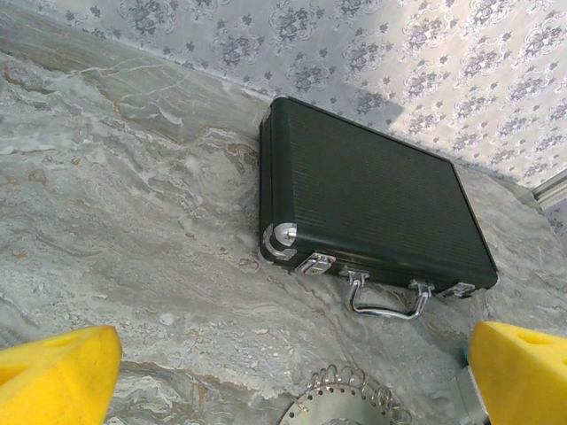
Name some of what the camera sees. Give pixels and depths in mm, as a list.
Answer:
- metal handle [387,312]: 380 mm

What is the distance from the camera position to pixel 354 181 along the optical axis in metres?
0.388

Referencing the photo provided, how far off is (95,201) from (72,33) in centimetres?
24.2

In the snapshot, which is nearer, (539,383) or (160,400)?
(539,383)

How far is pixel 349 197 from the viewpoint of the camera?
0.368m

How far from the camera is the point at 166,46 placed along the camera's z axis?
470 millimetres

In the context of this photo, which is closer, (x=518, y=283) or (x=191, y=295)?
(x=191, y=295)

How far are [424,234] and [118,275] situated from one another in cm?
31.7

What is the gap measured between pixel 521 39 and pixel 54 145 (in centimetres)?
62.2

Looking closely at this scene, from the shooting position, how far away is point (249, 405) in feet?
0.908

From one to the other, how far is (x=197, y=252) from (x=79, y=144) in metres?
0.156

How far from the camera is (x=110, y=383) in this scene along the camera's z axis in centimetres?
9.0

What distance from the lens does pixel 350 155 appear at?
1.349ft

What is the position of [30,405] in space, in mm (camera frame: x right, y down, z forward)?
(-48, 36, 64)

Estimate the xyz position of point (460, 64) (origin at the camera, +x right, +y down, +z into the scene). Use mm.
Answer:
(266, -230, 531)

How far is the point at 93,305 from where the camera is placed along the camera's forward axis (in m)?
0.265

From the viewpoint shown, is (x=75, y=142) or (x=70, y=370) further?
(x=75, y=142)

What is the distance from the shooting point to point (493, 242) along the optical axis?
0.580 m
